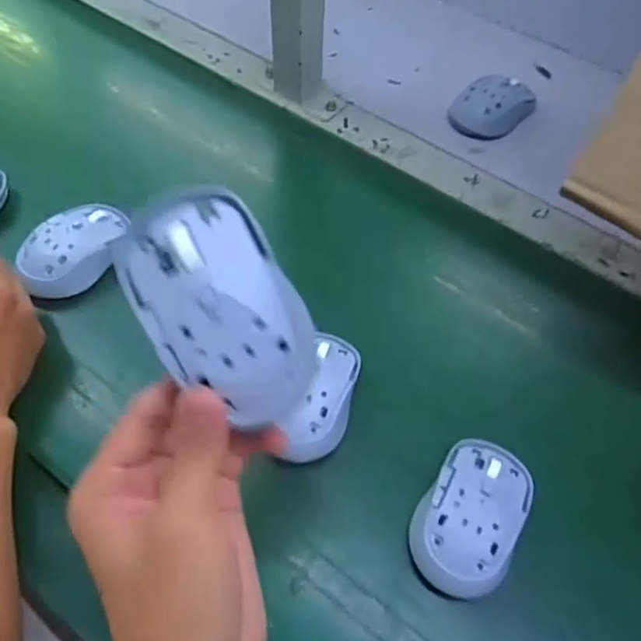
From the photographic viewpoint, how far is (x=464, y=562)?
35.6 centimetres

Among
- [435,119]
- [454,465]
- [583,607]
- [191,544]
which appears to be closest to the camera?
[191,544]

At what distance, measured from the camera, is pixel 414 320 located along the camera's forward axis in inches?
23.59

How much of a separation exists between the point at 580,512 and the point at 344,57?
516mm

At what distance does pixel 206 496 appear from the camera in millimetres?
230

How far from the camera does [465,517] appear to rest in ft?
1.195

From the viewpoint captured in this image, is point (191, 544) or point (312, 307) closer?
point (191, 544)

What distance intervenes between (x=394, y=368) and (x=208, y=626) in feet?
1.392

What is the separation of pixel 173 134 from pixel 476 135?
346mm

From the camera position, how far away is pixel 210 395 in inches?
9.20

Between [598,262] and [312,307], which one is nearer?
[598,262]

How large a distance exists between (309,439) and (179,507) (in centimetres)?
17.9

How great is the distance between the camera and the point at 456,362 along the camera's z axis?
57.9 centimetres

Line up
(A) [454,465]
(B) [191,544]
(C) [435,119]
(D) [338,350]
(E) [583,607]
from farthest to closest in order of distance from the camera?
1. (C) [435,119]
2. (E) [583,607]
3. (D) [338,350]
4. (A) [454,465]
5. (B) [191,544]

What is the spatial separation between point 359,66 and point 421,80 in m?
0.070

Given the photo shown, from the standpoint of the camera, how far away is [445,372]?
589 millimetres

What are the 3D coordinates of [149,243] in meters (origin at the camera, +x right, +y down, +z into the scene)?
(-0.067, -0.030, 0.233)

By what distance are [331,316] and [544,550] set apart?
12.16 inches

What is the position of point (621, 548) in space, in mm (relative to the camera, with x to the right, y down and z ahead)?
(242, 184, 477)

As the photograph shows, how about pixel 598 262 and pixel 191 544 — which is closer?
pixel 191 544

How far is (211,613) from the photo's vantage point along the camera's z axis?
221 mm

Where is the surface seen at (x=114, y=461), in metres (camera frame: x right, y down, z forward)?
(-0.087, 0.060, 0.252)

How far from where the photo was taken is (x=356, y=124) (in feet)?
1.957
